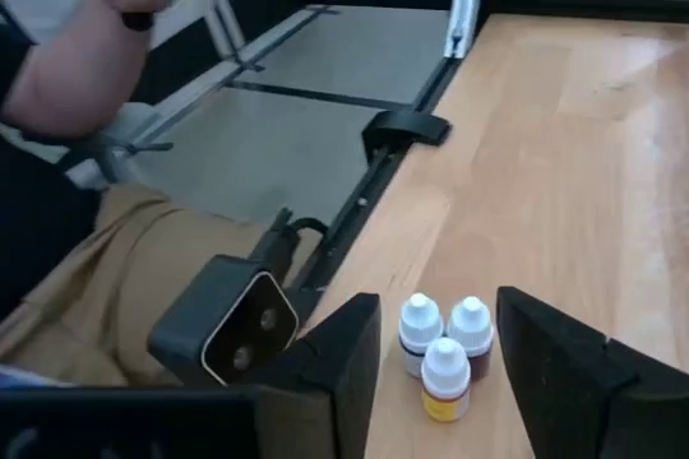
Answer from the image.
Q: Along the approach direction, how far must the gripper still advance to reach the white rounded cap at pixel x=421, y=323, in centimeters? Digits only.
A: 3
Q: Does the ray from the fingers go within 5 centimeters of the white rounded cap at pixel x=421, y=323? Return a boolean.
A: true
